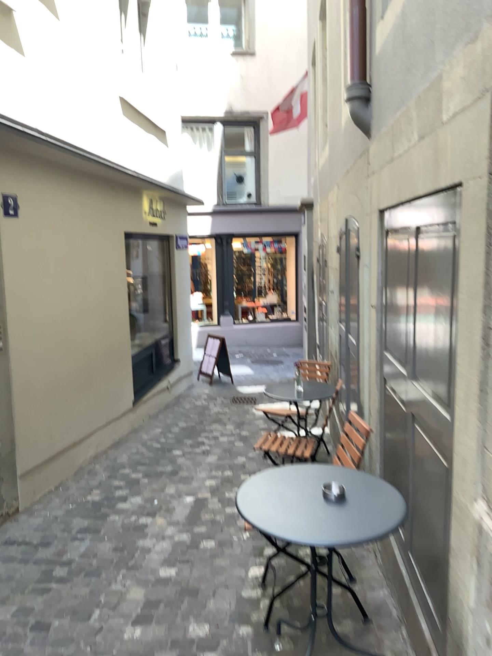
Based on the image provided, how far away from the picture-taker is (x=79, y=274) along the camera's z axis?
478 cm

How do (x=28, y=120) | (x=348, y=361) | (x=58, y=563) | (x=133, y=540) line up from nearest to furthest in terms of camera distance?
(x=58, y=563), (x=133, y=540), (x=28, y=120), (x=348, y=361)

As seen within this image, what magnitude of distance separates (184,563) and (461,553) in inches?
76.6

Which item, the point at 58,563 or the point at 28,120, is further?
the point at 28,120

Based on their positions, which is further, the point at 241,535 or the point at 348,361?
the point at 348,361

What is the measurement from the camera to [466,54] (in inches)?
57.4

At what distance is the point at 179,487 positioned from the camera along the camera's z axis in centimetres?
430

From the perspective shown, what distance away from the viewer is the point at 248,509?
185cm

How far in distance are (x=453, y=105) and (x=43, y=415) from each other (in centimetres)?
354

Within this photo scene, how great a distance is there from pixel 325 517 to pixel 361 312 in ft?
5.52

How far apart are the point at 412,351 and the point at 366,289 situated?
95cm

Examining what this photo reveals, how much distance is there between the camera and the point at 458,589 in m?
1.53

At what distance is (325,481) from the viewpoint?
6.52ft

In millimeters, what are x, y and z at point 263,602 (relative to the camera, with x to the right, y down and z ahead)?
(81, 1316, 2617)

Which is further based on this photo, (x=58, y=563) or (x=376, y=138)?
(x=58, y=563)

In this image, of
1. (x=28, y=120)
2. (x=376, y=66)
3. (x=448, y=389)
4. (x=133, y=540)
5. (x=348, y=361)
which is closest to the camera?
(x=448, y=389)

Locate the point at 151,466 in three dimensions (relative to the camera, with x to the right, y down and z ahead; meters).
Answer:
(-0.84, 1.23, 4.80)

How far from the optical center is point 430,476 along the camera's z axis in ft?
6.36

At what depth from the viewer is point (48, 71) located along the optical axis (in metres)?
4.23

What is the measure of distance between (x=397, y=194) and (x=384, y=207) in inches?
11.0

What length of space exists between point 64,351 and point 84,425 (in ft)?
2.54

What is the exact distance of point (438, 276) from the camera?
1.82m

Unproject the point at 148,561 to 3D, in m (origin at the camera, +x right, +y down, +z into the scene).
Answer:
(-0.56, 1.33, 3.10)
